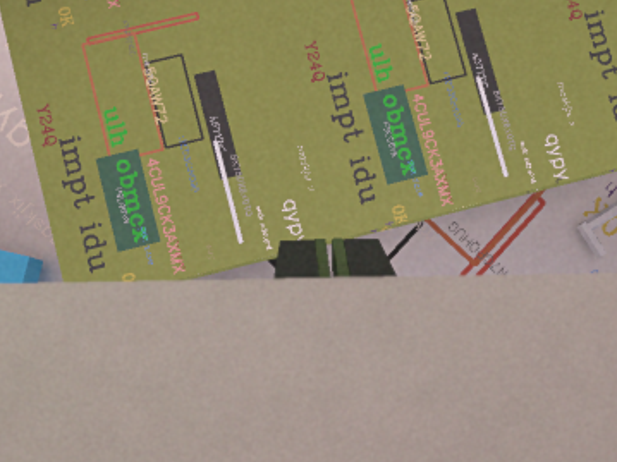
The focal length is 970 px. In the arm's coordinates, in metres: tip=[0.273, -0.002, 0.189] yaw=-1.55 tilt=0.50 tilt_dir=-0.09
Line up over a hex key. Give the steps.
Hex key: at (610, 213)
Going straight down, the gripper lands at: (258, 286)
Error right in the image ≈ 0.149 m
Error up in the image ≈ 0.028 m
Image right, in the arm's axes = (cos(yaw), sin(yaw)) = (cos(-1.55), sin(-1.55)) = (0.021, -1.000)
Image up, in the arm's axes = (-sin(yaw), cos(yaw)) = (1.000, 0.021)
Move = error right × image right + error up × image up = 0.149 × (0.021, -1.000) + 0.028 × (1.000, 0.021) = (0.031, -0.148) m
Goal = tip + move = (0.273, -0.002) + (0.031, -0.148) = (0.304, -0.150) m
Distance to move = √(0.031² + (-0.148)²) = 0.151 m
Lined up to begin with (within 0.02 m)? 0.151 ≥ 0.02, so no
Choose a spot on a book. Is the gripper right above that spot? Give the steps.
Book: at (305, 62)
Going straight down, the gripper lands at: (258, 286)
Error right in the image ≈ 0.018 m
Error up in the image ≈ 0.086 m
Image right, in the arm's axes = (cos(yaw), sin(yaw)) = (cos(-1.55), sin(-1.55)) = (0.021, -1.000)
Image up, in the arm's axes = (-sin(yaw), cos(yaw)) = (1.000, 0.021)
Move = error right × image right + error up × image up = 0.018 × (0.021, -1.000) + 0.086 × (1.000, 0.021) = (0.086, -0.016) m
Goal = tip + move = (0.273, -0.002) + (0.086, -0.016) = (0.359, -0.018) m
Distance to move = √(0.086² + (-0.016)²) = 0.087 m
Lined up (within 0.02 m)? 0.087 ≥ 0.02, so no
